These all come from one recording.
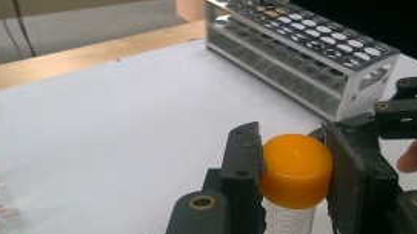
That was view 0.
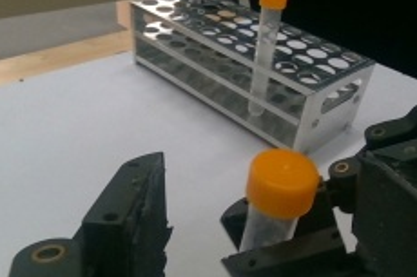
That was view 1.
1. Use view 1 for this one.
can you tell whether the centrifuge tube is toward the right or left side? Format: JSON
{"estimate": "right"}
